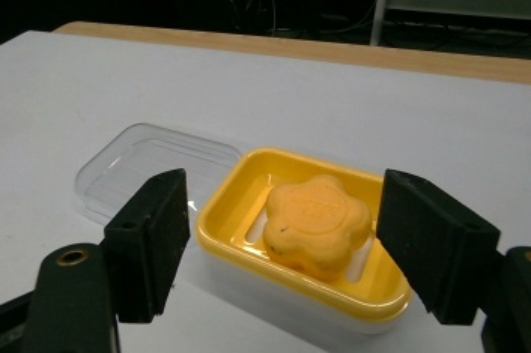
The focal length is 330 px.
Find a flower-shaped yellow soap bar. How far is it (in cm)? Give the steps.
Location: (318, 223)
Endpoints: (267, 205), (363, 242)
Span in pixels = sqrt((363 - 267)^2 + (242 - 205)^2) = 103 px
True span: about 6.0 cm
Distance from the camera = focal length * true span / span in pixels = 330 * 6.0 / 103 = 19.2 cm
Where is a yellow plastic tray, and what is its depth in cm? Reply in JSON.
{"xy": [345, 295], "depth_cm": 16.3}
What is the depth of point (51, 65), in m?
0.479
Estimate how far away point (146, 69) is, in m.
0.431
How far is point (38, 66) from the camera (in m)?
0.479
